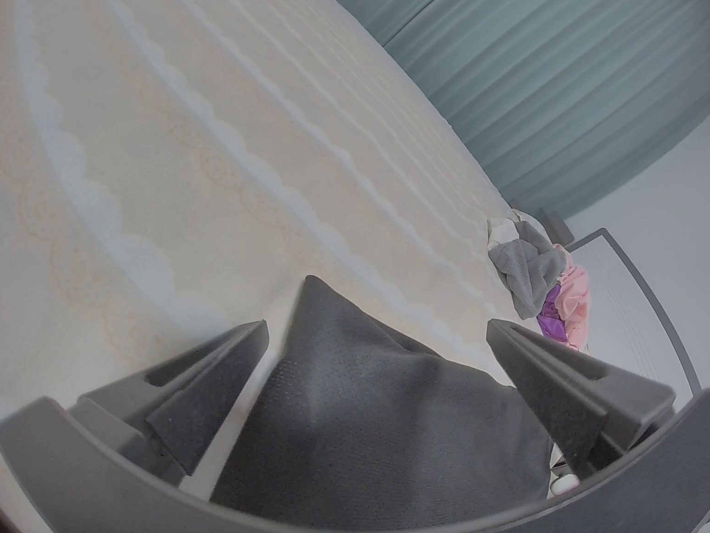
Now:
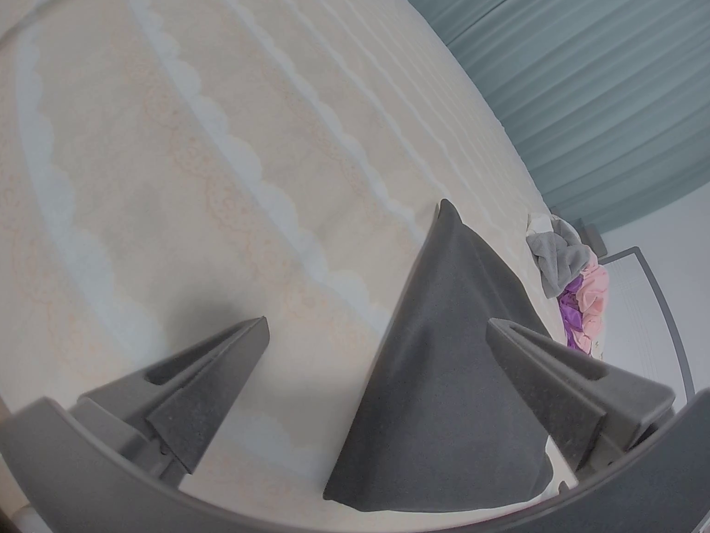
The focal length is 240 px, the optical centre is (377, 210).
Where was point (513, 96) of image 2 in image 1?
[458, 93]
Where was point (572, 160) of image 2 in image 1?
[526, 151]
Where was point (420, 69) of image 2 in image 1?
[326, 60]
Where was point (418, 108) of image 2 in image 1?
[302, 107]
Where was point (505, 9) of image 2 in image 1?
[442, 3]
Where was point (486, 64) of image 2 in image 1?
[427, 62]
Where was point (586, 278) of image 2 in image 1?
[563, 284]
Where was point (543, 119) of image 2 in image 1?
[491, 112]
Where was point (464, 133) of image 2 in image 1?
[391, 135]
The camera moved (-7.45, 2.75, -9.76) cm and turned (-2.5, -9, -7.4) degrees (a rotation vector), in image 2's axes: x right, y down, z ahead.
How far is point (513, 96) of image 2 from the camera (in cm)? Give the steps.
Same point in image 1: (458, 93)
Lens distortion: too large to triangulate
Depth by eye ≈ 126.7 cm
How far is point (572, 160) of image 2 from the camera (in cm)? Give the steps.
Same point in image 1: (526, 151)
Lens distortion: too large to triangulate
Depth by eye ≈ 127.0 cm
